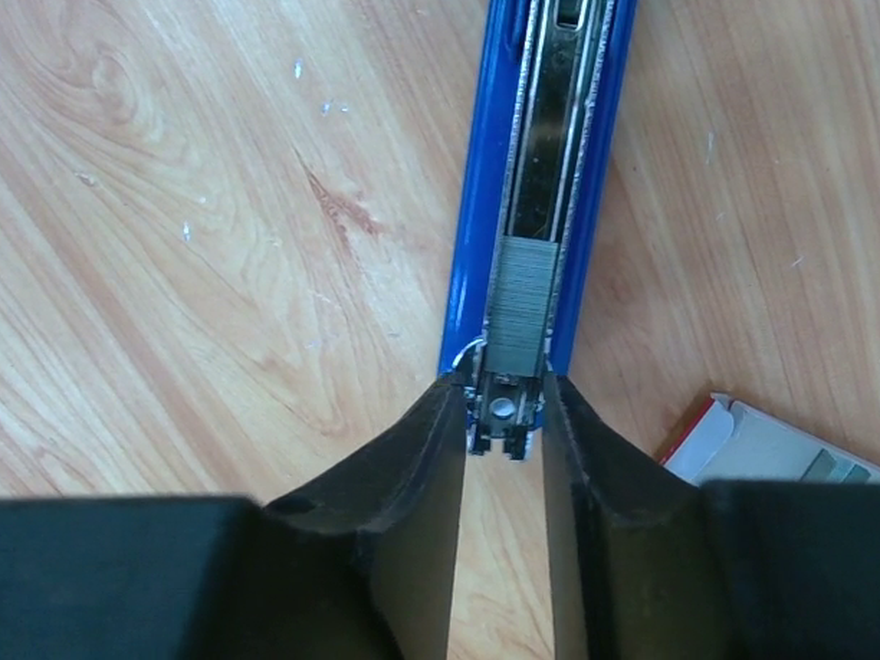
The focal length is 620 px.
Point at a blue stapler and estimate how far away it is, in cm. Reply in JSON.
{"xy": [560, 15], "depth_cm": 11.9}
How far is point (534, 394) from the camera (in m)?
0.149
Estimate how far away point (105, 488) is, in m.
0.201
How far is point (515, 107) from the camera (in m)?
0.125
